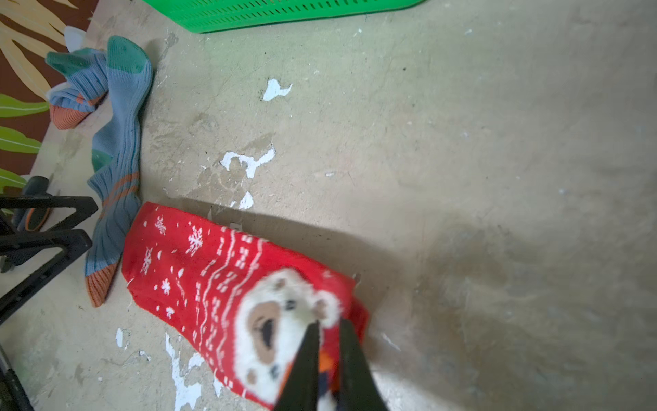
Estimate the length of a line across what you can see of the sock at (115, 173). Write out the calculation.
Real size ≈ 30.1 cm
Endpoints: (103, 301), (128, 40)
Size in pixels = √((128 − 103)² + (301 − 40)²) = 262 px
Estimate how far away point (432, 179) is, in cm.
13.8
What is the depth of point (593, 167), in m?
0.109
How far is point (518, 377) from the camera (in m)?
0.105
